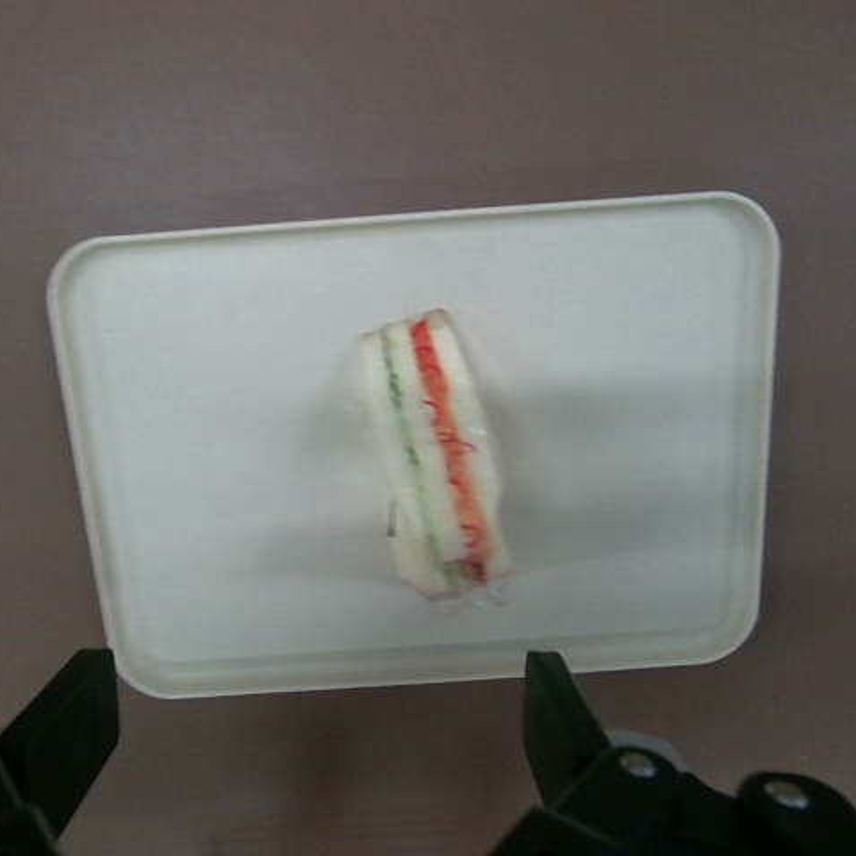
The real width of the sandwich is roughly 0.052 m.
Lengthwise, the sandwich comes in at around 0.142 m.
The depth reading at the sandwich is 0.321 m.
